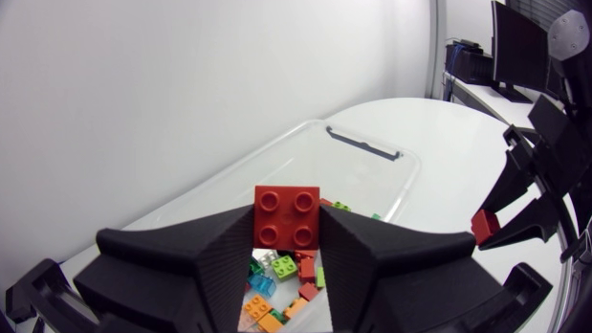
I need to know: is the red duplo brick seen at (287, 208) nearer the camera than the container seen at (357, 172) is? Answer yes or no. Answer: Yes
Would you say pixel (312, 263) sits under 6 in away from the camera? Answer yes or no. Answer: No
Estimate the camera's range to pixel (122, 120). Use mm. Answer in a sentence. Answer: Measured from the camera, pixel (122, 120) is 331 mm away.
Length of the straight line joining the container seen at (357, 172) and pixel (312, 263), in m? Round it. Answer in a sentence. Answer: Taking depth into account, the container seen at (357, 172) and pixel (312, 263) are 0.15 m apart.
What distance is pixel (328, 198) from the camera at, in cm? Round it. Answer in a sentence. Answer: The estimated depth of pixel (328, 198) from the camera is 39 cm.
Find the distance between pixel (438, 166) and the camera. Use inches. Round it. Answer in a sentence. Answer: Pixel (438, 166) has a depth from the camera of 18 in.
